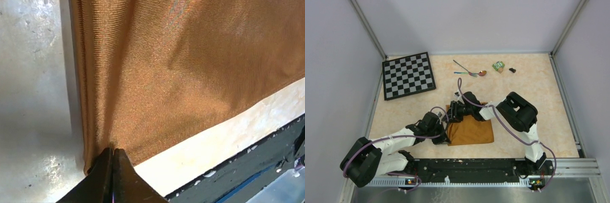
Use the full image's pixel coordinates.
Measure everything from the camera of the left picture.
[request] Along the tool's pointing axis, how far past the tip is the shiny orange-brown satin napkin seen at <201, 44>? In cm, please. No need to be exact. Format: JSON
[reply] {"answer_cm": 4}
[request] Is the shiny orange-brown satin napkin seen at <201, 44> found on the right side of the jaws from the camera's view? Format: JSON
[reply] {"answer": true}
